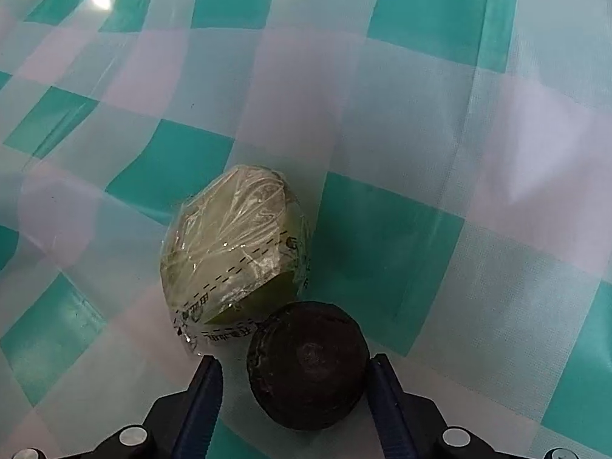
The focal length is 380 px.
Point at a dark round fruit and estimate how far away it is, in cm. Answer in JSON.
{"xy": [307, 365], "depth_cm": 10.9}
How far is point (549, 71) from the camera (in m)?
0.094
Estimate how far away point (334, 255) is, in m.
0.147
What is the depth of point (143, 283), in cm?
16.7
